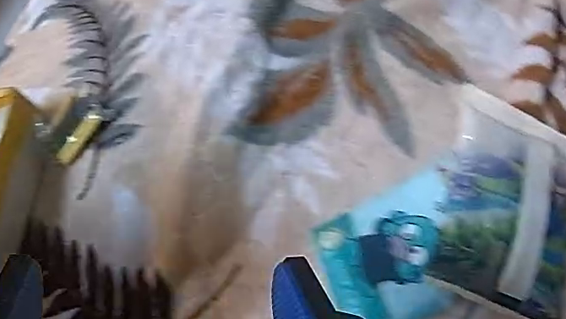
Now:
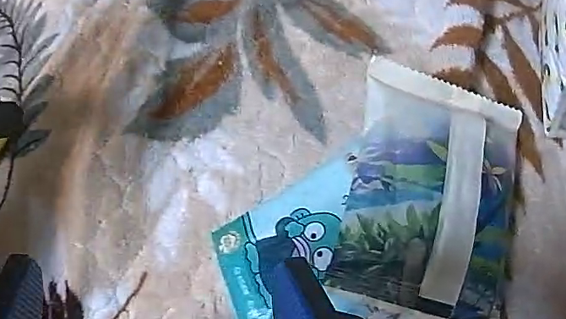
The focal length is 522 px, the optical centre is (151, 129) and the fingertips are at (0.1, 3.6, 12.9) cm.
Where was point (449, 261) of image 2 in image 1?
[523, 263]
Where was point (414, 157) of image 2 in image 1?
[498, 172]
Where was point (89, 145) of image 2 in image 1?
[186, 142]
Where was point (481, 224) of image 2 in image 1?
[549, 233]
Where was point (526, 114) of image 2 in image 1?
out of view
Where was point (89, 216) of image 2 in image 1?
[185, 208]
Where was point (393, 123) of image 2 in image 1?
[481, 141]
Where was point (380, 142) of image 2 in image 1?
[472, 157]
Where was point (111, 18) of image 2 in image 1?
[205, 25]
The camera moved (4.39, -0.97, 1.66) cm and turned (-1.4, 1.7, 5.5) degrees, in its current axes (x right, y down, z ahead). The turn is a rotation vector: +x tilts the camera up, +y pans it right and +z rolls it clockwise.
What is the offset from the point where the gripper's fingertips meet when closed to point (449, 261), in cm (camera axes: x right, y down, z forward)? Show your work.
Same point in image 1: (523, 263)
Lens distortion: too large to triangulate
Depth ≈ 14.7 cm
Right of the camera ≈ 9.8 cm
Down from the camera ≈ 4.3 cm
From the fingertips = (right, down, depth) − fingertips = (9.8, 4.3, 14.7) − (0.1, 3.6, 12.9) = (9.7, 0.7, 1.8) cm
Would the fingertips close on that exact spot? no
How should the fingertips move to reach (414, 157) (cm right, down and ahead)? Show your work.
Same point in image 1: (498, 172)
Lens distortion: too large to triangulate
Depth ≈ 16.0 cm
Right of the camera ≈ 8.9 cm
Down from the camera ≈ 0.9 cm
From the fingertips = (right, down, depth) − fingertips = (8.9, 0.9, 16.0) − (0.1, 3.6, 12.9) = (8.8, -2.7, 3.1) cm
Would the fingertips close on that exact spot? no
